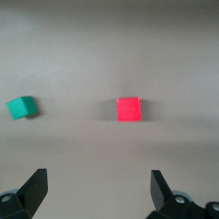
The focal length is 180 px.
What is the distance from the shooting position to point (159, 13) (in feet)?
1.412

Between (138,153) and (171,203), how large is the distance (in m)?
0.386

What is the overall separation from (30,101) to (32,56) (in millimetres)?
122

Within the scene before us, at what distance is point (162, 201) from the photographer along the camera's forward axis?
115 millimetres

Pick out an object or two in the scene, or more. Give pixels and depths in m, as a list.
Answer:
- red block (128, 109): 0.416 m

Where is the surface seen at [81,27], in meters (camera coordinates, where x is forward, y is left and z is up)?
(0.459, 0.073, 0.215)

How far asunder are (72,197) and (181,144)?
350 millimetres

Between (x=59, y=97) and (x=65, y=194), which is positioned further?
(x=65, y=194)

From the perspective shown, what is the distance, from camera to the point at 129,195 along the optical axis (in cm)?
49.7

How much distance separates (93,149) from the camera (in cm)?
49.5

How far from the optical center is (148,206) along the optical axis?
0.493 meters

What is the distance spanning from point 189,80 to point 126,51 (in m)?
0.176

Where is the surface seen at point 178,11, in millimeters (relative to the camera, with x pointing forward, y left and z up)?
(424, -168, 240)

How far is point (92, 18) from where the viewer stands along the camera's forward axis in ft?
1.487

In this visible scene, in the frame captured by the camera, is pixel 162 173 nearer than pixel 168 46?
No

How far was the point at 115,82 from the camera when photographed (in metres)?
0.465

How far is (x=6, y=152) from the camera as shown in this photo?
533 millimetres

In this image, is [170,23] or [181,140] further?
[181,140]
